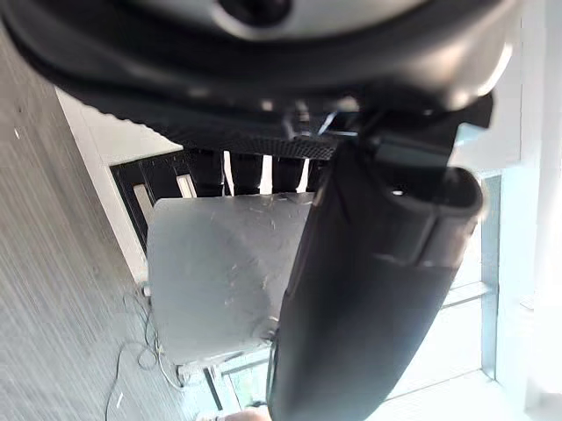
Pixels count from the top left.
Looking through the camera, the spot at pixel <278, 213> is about 11 centimetres away.
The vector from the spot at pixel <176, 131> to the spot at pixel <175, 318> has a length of 6 centimetres.
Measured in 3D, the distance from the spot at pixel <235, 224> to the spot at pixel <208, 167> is 4 centimetres.
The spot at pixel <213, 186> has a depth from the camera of 13 centimetres.
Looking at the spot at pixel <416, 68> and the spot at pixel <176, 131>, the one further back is the spot at pixel <176, 131>.
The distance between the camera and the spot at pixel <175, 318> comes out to 9 centimetres.
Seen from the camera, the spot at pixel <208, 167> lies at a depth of 12 centimetres.
